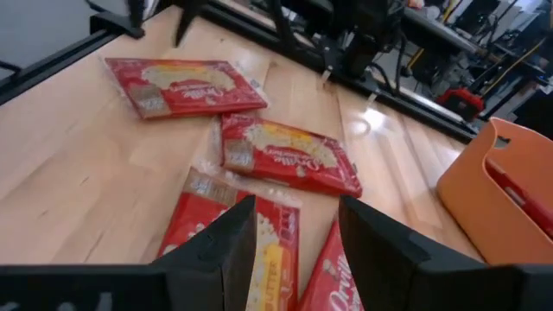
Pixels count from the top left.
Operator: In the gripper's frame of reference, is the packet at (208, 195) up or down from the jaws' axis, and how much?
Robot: 0.051 metres down.
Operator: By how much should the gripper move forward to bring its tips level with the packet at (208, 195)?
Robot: 0.101 metres.
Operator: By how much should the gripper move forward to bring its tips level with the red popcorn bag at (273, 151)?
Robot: 0.179 metres.
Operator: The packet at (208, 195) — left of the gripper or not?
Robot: Yes.
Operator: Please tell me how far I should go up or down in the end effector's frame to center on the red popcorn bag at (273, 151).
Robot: 0.041 metres down.
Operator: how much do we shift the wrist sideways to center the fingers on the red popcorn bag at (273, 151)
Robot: 0.012 metres left.
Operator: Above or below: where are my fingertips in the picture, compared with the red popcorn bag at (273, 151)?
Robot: Below.
